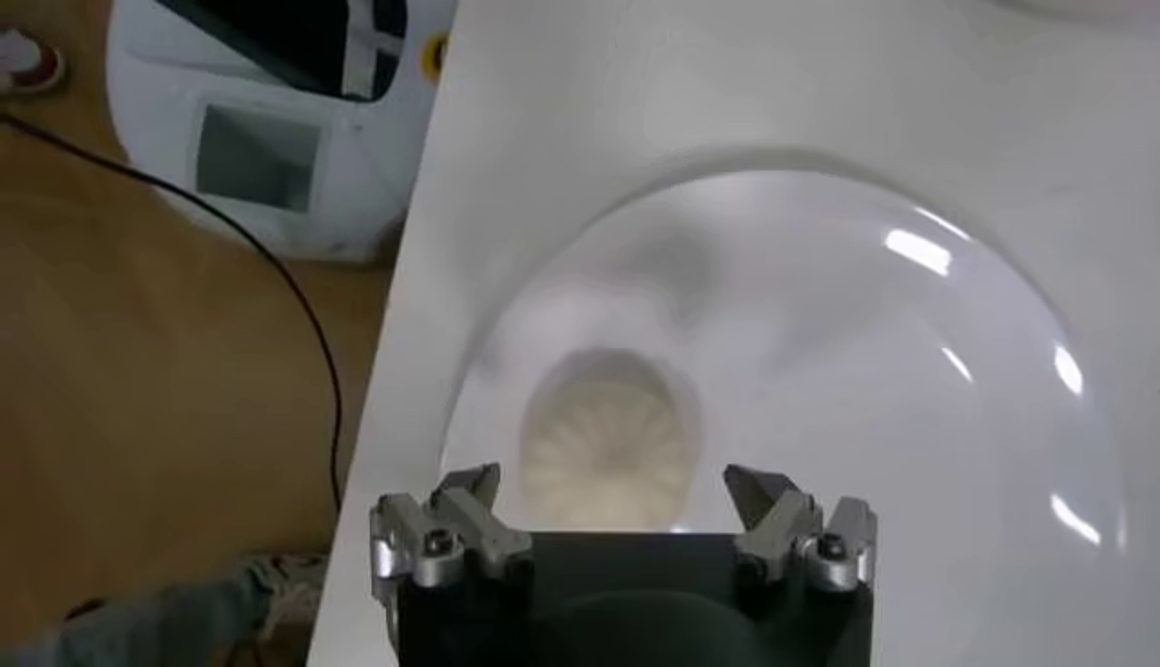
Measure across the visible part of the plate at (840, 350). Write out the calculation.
True span ≈ 31.9 cm
Edges: (521, 290), (1123, 518)
Span in the image = √((1123 − 521)² + (518 − 290)²) = 644 px
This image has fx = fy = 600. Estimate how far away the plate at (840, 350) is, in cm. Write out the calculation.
Distance from the camera = focal length × true span ÷ span in the image = 600 × 31.9 ÷ 644 = 29.7 cm
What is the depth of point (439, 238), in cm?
30.5
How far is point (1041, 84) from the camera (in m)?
0.314
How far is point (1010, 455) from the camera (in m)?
0.294
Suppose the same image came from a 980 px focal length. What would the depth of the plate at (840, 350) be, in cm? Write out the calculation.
Distance from the camera = focal length × true span ÷ span in the image = 980 × 31.9 ÷ 644 = 48.5 cm
